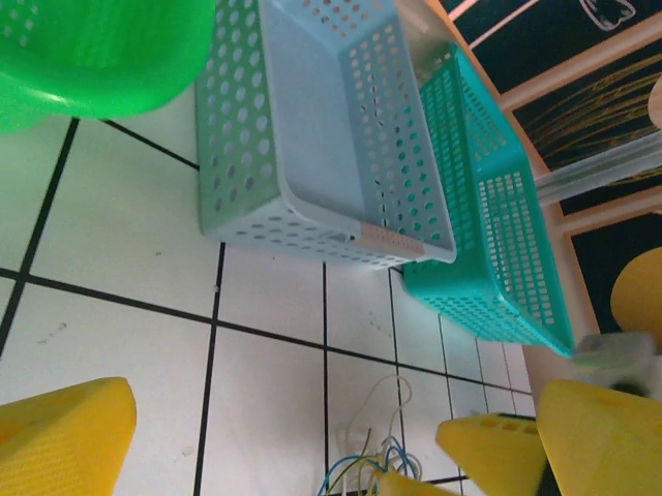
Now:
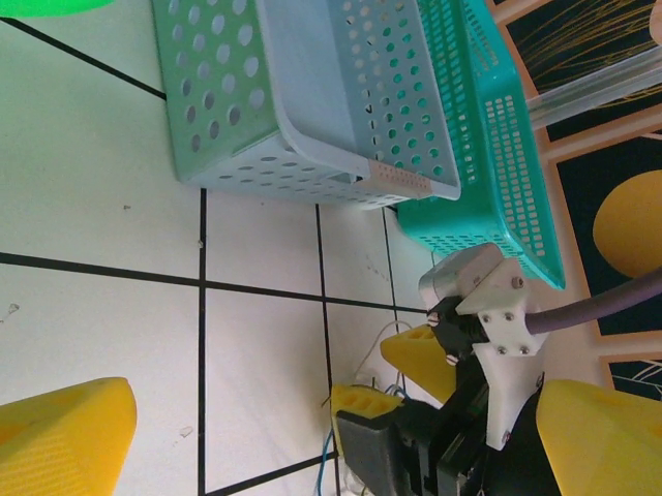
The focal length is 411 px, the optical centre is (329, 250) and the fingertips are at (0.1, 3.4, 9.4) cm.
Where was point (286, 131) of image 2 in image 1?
[285, 196]
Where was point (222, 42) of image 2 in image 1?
[244, 128]
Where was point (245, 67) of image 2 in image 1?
[259, 147]
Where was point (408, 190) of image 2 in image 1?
[403, 251]
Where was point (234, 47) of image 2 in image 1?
[252, 132]
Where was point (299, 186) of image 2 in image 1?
[305, 244]
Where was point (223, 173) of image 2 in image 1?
[239, 229]
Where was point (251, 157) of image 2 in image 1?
[261, 216]
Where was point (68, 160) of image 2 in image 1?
[118, 215]
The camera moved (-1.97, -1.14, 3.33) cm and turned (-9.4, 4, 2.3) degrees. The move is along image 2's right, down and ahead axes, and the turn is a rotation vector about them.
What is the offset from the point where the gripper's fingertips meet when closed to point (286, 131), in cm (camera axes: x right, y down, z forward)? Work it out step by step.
Match in image 1: (285, 196)
Lens distortion: small
Without the rotation = (285, 196) rotated by (9.4, -4, -2.3) degrees = (250, 127)
Parallax in x = 250 − 286 = -36 px
Pixels from centre = 250 − 329 = -79 px
Depth = (focal length × move right − pixels from centre × move ahead) ÷ parallax = (411 × (-1.97) − (-79) × 3.33) ÷ (-36) = (-809.67 − (-263.07)) ÷ (-36) = -546.6 ÷ (-36) = 15.2 cm
Right of the camera = (x − centre x) × depth ÷ focal length = (286 − 329) × 15.2 ÷ 411 = -1.6 cm
Down from the camera = (y − centre y) × depth ÷ focal length = (131 − 250) × 15.2 ÷ 411 = -4.4 cm
From the fingertips = (right, down, depth) − fingertips = (-1.6, -4.4, 15.2) − (0.1, 3.4, 9.4) = (-1.7, -7.8, 5.8) cm
Between the fingers? no
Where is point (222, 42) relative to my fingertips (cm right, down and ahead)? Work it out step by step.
Match in image 1: (244, 128)
Lens distortion: small
Without the rotation = (244, 128) rotated by (9.4, -4, -2.3) degrees = (200, 52)
Parallax in x = 200 − 222 = -22 px
Pixels from centre = 200 − 329 = -129 px
Depth = (focal length × move right − pixels from centre × move ahead) ÷ parallax = (411 × (-1.97) − (-129) × 3.33) ÷ (-22) = (-809.67 − (-429.57)) ÷ (-22) = -380.1 ÷ (-22) = 17.3 cm
Right of the camera = (x − centre x) × depth ÷ focal length = (222 − 329) × 17.3 ÷ 411 = -4.5 cm
Down from the camera = (y − centre y) × depth ÷ focal length = (42 − 250) × 17.3 ÷ 411 = -8.8 cm
From the fingertips = (right, down, depth) − fingertips = (-4.5, -8.8, 17.3) − (0.1, 3.4, 9.4) = (-4.6, -12.2, 7.9) cm
Between the fingers? no
